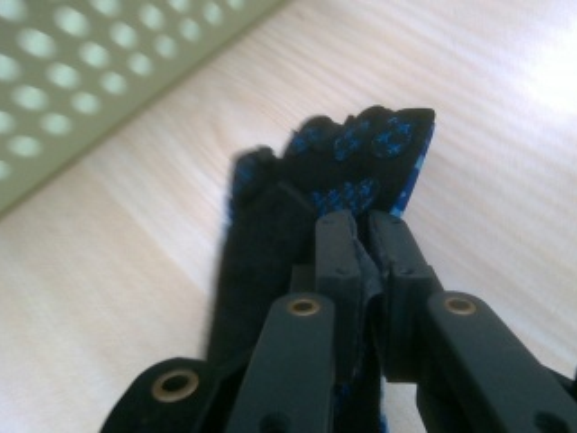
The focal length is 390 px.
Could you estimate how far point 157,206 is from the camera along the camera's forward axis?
0.18 metres

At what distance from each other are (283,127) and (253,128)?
15 mm

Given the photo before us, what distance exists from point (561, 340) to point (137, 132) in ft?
0.66

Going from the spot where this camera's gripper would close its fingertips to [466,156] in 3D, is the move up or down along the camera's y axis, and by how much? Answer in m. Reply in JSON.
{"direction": "up", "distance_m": 0.033}

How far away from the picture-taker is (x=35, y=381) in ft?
0.49

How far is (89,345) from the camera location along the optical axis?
15.3 cm

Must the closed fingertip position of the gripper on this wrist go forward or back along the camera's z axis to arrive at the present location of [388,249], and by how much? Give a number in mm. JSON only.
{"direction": "back", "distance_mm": 28}

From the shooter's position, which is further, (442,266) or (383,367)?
(442,266)

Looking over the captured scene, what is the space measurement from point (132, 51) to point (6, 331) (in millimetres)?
126

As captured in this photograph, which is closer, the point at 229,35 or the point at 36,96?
the point at 36,96

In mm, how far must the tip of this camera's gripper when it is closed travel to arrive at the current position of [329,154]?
46

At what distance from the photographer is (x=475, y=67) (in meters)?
0.19

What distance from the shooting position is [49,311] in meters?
0.16

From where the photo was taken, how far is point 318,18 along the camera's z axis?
0.728ft

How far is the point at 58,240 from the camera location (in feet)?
0.58

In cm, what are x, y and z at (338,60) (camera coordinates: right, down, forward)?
(2.6, -8.2, 20.5)

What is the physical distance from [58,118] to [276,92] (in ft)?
0.32

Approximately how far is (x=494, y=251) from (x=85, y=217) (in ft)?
0.57

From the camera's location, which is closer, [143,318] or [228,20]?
[143,318]

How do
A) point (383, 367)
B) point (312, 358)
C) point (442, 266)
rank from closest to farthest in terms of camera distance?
point (312, 358) < point (383, 367) < point (442, 266)

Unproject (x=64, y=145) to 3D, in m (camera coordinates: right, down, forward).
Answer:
(-0.099, -0.032, 0.182)

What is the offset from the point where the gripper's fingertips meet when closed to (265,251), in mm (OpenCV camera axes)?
(-25, 5, 17)

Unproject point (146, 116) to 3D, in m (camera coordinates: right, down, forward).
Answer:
(-0.071, -0.050, 0.203)

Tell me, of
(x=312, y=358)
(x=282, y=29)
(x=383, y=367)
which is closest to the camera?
(x=312, y=358)

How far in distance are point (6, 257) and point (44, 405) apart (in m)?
0.07

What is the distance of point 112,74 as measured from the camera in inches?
7.07

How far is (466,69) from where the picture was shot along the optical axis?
0.19m
